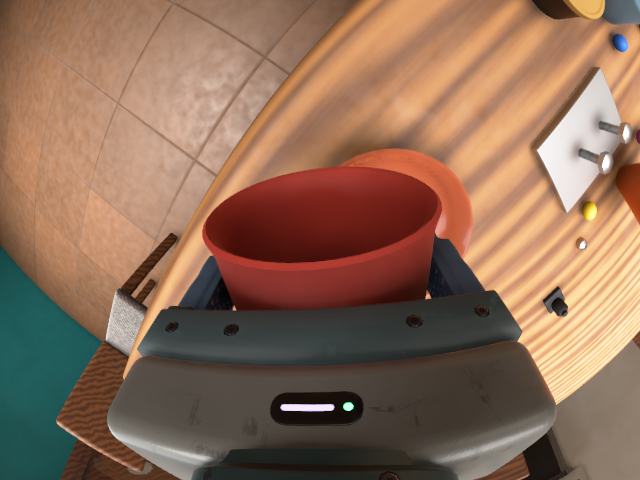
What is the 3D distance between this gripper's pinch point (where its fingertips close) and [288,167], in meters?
0.136

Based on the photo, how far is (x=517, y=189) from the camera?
272 mm

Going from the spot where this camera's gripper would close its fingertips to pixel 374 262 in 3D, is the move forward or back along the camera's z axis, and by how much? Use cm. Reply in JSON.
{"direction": "back", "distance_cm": 9.2}

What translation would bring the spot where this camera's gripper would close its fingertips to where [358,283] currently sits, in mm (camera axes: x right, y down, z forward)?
(6, 14, -88)

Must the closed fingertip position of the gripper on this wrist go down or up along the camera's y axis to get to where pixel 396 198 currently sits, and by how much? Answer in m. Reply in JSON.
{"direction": "up", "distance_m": 0.019}

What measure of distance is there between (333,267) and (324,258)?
0.354 feet

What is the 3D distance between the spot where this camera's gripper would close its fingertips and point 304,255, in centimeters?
2.1

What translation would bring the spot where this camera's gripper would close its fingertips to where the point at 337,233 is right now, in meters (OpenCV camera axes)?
(0.006, -0.002, 0.004)

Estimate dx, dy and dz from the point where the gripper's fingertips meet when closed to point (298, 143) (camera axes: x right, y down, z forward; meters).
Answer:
(-0.026, -0.094, 0.096)

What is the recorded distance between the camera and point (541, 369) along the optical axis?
1.567ft

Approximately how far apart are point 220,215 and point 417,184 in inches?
3.54

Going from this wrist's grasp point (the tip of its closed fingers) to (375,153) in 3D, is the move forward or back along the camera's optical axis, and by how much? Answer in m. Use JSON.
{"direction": "forward", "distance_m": 0.045}

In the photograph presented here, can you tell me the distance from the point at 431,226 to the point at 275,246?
99mm

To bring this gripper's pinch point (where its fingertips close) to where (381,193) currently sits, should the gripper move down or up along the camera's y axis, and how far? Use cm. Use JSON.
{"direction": "up", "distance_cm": 2.3}

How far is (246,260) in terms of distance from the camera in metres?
0.076

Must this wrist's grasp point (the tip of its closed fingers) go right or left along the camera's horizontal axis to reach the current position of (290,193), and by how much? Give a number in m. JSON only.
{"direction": "left", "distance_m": 0.022}

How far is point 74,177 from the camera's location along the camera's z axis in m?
1.050

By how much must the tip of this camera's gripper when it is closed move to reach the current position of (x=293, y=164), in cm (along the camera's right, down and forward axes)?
(-3.2, -7.5, 10.7)

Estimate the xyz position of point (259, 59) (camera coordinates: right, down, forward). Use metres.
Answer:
(-0.223, -0.664, 0.843)

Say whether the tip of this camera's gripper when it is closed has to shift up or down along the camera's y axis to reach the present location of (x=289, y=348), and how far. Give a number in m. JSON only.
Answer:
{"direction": "down", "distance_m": 0.029}
